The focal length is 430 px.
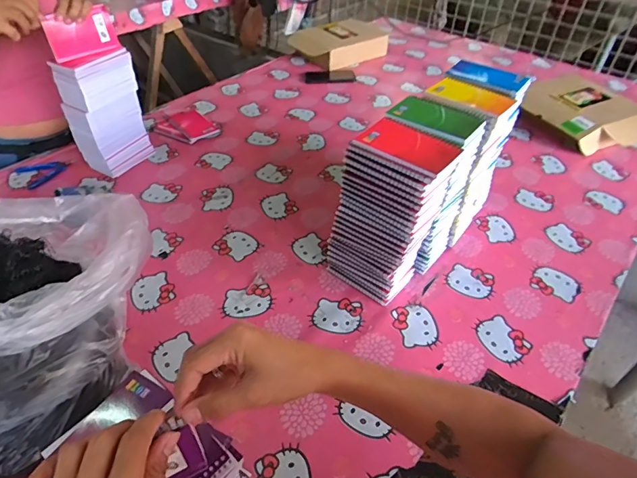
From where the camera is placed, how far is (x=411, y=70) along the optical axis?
5.102 feet

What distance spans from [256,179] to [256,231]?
19.1 centimetres

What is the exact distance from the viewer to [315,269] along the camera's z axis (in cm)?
82.0

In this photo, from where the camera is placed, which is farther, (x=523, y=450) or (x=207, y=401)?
(x=523, y=450)

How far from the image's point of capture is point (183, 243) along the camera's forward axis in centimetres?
87.0

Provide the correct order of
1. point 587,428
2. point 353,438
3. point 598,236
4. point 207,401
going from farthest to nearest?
1. point 587,428
2. point 598,236
3. point 353,438
4. point 207,401

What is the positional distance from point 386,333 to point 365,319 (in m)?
0.04

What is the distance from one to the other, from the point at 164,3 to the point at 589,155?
212.9cm

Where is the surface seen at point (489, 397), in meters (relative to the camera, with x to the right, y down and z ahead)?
(0.162, 0.151, 0.405)

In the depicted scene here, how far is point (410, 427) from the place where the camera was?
0.39 m

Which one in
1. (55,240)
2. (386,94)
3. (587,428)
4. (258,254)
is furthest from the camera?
(587,428)

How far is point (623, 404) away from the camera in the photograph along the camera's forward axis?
174.6 cm

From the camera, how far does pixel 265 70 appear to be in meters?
1.51

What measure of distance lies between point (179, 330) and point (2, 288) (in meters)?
0.26

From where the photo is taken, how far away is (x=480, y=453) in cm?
38.1

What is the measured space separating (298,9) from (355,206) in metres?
1.95

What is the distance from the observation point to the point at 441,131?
0.63 meters

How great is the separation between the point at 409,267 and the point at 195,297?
40.1 cm

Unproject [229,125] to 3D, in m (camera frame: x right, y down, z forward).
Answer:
(-0.255, -0.326, 1.227)

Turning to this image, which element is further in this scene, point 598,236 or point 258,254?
point 598,236

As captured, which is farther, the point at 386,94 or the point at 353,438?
the point at 386,94

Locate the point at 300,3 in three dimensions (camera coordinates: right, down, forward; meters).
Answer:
(-0.092, -1.222, 2.217)

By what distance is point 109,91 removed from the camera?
943 millimetres
